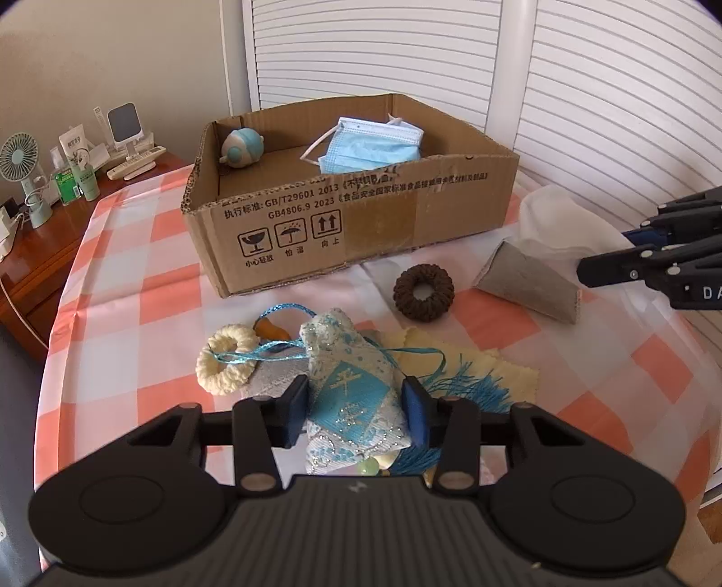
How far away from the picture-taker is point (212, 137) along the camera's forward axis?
1.083ft

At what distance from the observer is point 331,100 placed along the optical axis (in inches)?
14.78

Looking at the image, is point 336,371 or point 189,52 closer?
point 336,371

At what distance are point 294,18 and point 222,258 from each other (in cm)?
74.8

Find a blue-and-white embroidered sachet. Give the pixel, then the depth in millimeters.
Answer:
[352, 397], 136 millimeters

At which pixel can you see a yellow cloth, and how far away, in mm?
[496,365], 193 mm

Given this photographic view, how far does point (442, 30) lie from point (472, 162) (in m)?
0.40

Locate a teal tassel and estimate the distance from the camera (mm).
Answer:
[469,387], 182 mm

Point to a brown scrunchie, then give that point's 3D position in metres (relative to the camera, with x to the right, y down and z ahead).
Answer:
(423, 292), at (0.046, -0.008, 0.234)

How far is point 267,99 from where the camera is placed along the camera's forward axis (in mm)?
818

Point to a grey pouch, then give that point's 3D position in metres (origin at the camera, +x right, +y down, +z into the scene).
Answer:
(528, 285), at (0.130, -0.014, 0.232)

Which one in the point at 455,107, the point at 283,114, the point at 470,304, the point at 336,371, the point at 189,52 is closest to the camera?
the point at 336,371

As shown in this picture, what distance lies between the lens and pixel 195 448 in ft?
0.24

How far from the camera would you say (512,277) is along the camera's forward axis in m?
0.24

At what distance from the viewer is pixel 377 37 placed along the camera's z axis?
0.49m

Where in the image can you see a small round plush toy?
(241, 148)

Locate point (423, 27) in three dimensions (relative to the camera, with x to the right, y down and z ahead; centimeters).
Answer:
(11.2, -47.3, 42.4)

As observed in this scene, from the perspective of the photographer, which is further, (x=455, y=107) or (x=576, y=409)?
(x=455, y=107)

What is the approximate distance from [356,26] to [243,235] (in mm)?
592

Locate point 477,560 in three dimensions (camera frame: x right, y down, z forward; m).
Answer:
(0.019, 0.040, 0.039)

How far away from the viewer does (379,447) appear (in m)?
0.13

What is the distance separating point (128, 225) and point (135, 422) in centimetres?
25.0

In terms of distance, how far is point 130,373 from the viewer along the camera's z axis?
191 mm
